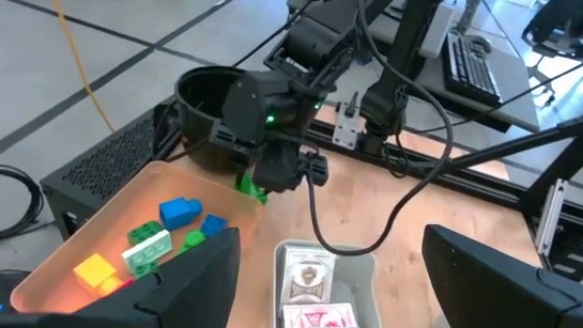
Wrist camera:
Q1. What's the distance to the surface at 553,256 from the camera position?
A1. approx. 756 mm

Q2. From the camera's point of view, which is nearer: the surface at 137,108 or the surface at 64,160?
A2. the surface at 64,160

Q3. When you look at this picture and think about how far things are from the camera, which would you say is nearer, the surface at 349,150 or the surface at 569,42?
A3. the surface at 349,150

Q4. Seen from the camera, which is farther off, the surface at 217,185 or the surface at 507,318?
A4. the surface at 217,185

Q5. Work out how far the surface at 569,42 is from the surface at 553,256.
A5. approx. 3468 mm

